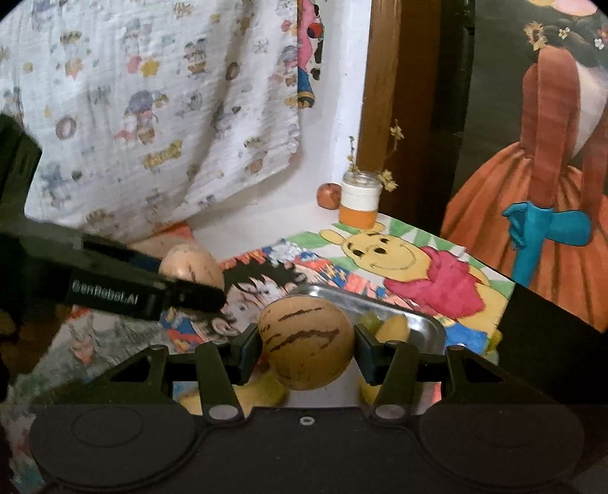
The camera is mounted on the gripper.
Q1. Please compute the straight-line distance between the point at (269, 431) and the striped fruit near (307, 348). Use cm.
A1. The distance is about 6.2 cm.

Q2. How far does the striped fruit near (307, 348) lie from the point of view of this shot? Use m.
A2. Roughly 0.112 m.

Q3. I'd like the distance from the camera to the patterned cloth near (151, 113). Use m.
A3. The camera is 0.339 m from the patterned cloth near (151, 113).

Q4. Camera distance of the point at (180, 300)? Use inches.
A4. I'd say 6.2 in.

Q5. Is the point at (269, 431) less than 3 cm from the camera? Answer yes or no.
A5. no

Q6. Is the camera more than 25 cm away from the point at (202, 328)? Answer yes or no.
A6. yes

